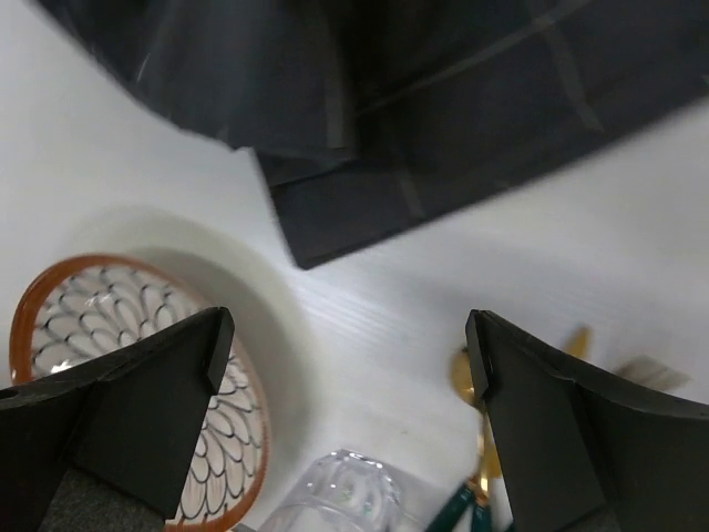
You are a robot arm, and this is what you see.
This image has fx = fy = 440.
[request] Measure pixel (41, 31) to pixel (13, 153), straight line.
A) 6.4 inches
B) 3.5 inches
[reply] B
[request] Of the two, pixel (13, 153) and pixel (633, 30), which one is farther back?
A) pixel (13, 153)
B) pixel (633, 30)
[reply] A
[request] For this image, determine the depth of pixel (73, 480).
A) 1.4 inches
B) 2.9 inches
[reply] B
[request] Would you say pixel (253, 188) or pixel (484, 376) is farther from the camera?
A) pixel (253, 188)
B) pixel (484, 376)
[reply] A
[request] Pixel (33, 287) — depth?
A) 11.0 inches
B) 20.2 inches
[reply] A
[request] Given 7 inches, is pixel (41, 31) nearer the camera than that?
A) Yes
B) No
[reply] B
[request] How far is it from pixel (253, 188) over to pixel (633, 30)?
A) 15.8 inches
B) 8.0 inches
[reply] B
